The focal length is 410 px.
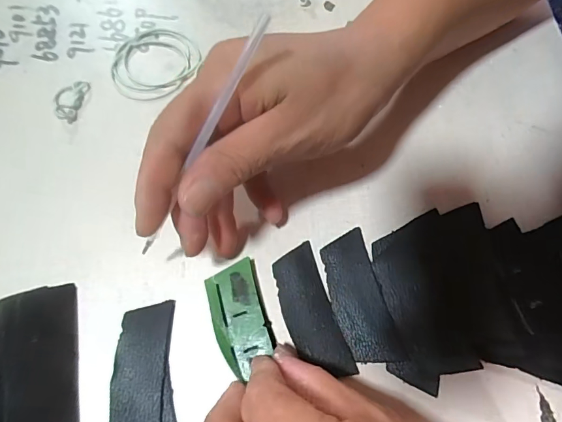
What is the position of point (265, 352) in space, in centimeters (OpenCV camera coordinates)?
(-0.8, 7.0, 20.5)

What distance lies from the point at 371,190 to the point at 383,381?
0.105m

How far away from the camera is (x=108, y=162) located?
0.838 ft

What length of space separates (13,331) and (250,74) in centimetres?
16.3

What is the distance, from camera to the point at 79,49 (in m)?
0.284

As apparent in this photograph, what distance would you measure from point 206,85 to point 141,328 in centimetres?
12.8

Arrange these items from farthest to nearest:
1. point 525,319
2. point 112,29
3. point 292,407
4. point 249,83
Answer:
point 112,29, point 525,319, point 249,83, point 292,407

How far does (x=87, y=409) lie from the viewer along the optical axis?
20.5 centimetres

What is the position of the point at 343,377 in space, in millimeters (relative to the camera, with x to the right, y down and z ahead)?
(32, 84, 207)

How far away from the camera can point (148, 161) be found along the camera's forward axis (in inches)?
6.80

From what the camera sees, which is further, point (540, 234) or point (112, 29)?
point (112, 29)

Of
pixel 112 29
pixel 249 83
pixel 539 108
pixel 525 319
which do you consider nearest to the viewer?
pixel 249 83

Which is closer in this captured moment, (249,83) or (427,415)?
(249,83)

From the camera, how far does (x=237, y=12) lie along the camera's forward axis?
0.297m

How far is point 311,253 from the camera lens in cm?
23.1

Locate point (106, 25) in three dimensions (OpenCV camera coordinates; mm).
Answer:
(-124, -131, 291)

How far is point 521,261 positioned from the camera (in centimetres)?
22.0

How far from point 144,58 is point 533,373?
11.67 inches

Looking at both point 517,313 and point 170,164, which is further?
point 517,313

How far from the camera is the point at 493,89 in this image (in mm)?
267

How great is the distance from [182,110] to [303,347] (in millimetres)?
130

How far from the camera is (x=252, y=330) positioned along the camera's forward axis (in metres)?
0.208

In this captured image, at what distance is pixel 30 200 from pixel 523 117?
30.8 cm
